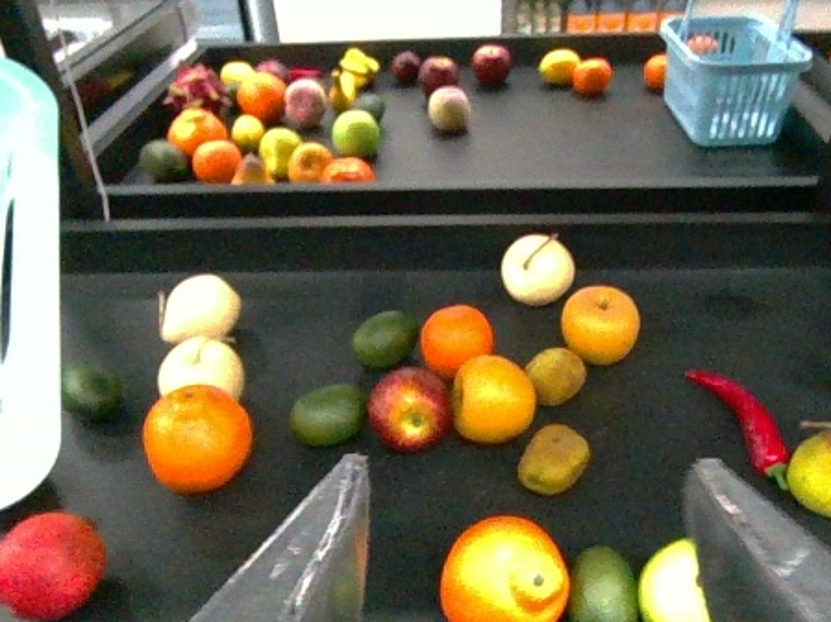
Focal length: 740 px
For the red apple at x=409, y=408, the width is 0.08 m.
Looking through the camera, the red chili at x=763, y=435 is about 0.69 m away.
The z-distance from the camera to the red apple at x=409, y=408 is 0.69 m.
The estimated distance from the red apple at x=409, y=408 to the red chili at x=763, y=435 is 0.33 m.
